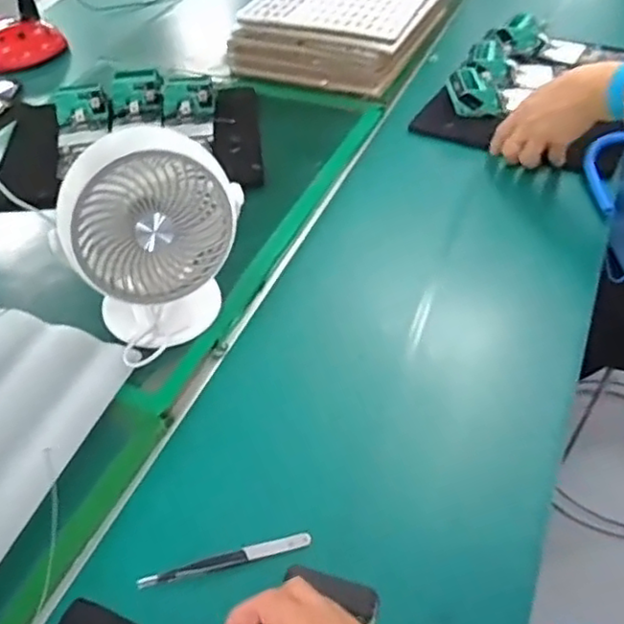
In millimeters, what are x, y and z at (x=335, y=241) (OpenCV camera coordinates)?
(25, -89, 829)

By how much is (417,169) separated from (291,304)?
0.848ft

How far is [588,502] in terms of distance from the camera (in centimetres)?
132.4

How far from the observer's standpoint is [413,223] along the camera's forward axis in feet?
2.743

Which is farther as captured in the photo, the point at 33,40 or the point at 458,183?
the point at 33,40

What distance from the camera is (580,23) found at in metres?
1.663

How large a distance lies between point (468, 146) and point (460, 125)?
4.0 cm

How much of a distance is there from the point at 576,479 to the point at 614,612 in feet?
0.813

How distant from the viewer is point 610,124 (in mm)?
759

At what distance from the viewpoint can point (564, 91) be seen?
77.2cm

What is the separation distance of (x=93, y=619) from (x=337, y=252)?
52.1 centimetres

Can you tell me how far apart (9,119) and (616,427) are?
1.197m

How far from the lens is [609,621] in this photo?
128.2 cm

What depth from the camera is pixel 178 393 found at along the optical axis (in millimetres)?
571

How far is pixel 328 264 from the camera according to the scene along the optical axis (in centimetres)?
81.1

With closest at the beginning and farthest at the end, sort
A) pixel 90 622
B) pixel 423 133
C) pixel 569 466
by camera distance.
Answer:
1. pixel 90 622
2. pixel 423 133
3. pixel 569 466

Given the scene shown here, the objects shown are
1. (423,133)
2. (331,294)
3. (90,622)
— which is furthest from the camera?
(423,133)

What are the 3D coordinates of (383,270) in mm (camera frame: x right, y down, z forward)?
(84, -50, 814)

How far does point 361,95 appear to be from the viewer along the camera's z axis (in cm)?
95.4

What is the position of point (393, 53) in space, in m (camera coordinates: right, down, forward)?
(0.105, -0.349, 0.907)

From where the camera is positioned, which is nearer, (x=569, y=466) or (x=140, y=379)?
(x=140, y=379)

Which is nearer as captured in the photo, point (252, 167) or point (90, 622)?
point (90, 622)

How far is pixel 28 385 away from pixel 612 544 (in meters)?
1.192
